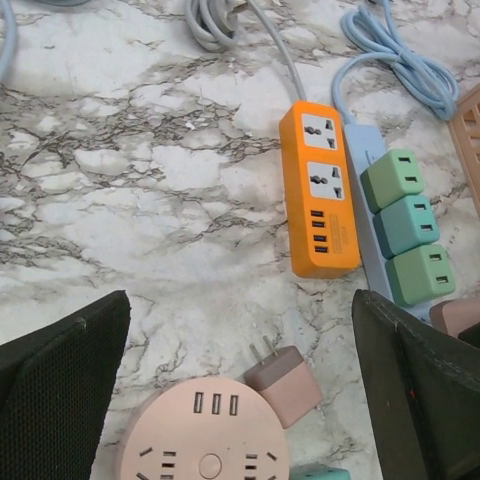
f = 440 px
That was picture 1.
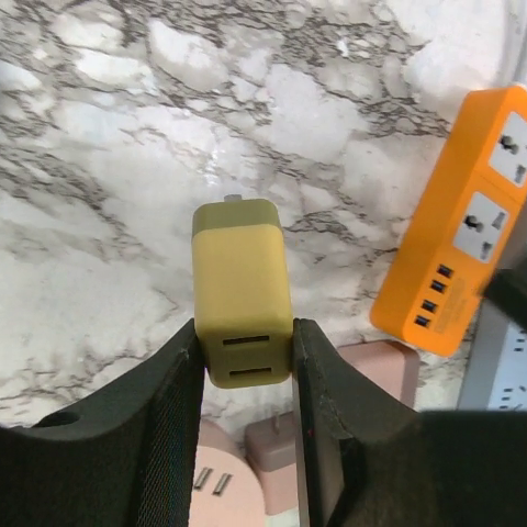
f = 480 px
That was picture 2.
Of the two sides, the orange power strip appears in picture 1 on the right.
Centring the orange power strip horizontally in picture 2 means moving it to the left.
